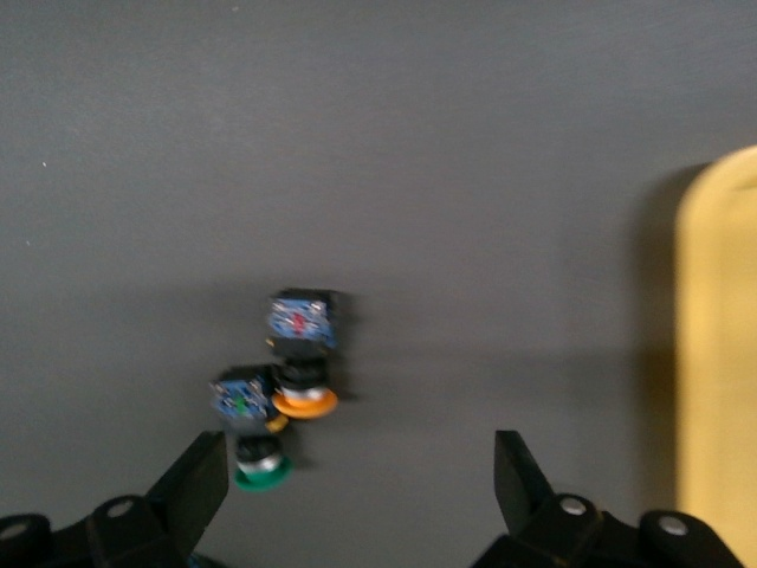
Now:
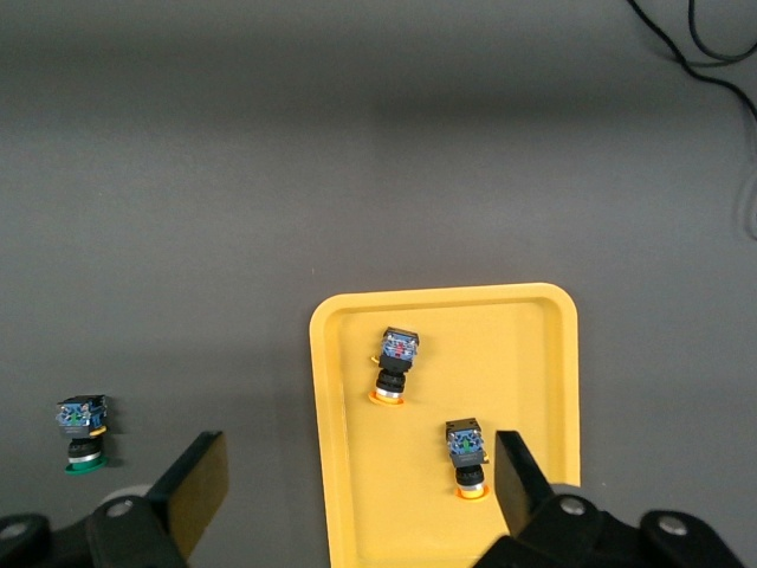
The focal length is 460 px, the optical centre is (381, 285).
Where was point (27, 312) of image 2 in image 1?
[139, 238]
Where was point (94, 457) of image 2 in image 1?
[274, 462]
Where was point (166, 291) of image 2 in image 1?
[368, 177]
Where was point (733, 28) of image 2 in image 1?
out of view
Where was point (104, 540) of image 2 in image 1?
on the gripper
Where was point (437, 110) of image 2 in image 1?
out of view
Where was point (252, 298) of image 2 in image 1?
[532, 174]
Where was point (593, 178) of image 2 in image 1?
out of view
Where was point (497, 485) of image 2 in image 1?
on the gripper
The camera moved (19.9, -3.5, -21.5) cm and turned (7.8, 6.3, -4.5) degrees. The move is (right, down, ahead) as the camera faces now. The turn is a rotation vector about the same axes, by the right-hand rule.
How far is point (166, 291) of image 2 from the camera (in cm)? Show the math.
Same point in image 1: (368, 177)
Lens distortion: small
Corrected for the turn = (368, 177) rotated by (-7.8, -6.3, 4.5) degrees = (324, 238)
Shift in x = 324 - 166 = 158 px
Pixels from centre = 324 - 381 = -57 px
Depth = (focal length * move right - pixels from centre * move ahead) / shift = (460 * 19.9 - (-57) * (-21.5)) / 158 = (9154 - 1225.5) / 158 = 7928.5 / 158 = 50.2 cm
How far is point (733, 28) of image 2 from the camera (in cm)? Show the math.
Same point in image 1: out of view, so can't triangulate
Depth ~ 44.2 cm
